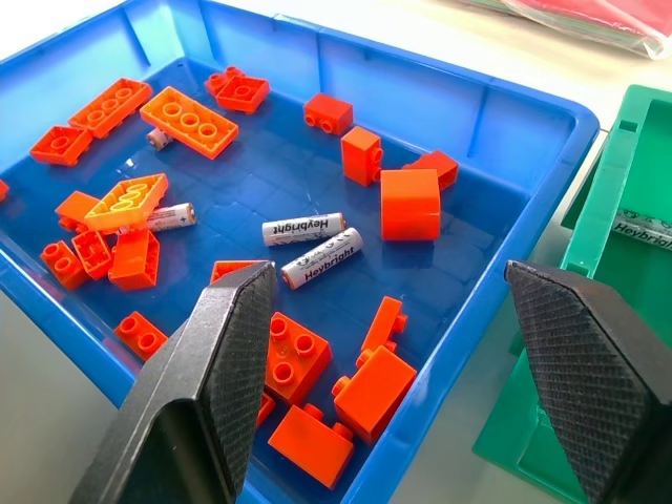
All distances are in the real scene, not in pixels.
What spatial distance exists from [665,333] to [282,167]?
226 millimetres

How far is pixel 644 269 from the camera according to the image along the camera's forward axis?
0.688 feet

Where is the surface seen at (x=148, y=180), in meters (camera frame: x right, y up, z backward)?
(-0.115, 0.045, -0.261)

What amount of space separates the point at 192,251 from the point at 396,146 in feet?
0.480

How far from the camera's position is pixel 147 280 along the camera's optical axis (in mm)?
224

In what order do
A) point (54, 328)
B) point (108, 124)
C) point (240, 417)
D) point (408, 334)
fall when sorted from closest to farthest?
point (240, 417)
point (54, 328)
point (408, 334)
point (108, 124)

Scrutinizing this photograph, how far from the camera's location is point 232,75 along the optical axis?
31.8 cm

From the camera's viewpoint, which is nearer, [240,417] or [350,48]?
[240,417]

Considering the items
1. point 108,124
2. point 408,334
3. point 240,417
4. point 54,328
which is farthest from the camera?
point 108,124

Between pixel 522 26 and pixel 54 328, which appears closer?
pixel 54 328

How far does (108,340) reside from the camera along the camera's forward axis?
0.667ft

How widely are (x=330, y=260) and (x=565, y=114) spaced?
139 mm

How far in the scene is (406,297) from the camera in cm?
21.2

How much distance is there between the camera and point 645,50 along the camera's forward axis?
33.1cm

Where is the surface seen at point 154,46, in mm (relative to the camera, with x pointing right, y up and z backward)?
(-151, 175, -351)

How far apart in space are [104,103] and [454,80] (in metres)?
0.258

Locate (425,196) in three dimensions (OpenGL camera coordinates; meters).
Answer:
(0.049, 0.028, -0.214)

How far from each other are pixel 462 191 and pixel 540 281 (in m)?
0.172

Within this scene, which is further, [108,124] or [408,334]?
[108,124]

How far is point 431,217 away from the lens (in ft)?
0.710

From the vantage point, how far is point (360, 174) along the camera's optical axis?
0.836 ft

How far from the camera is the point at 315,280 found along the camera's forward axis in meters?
0.223

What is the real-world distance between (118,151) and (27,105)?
0.072 metres
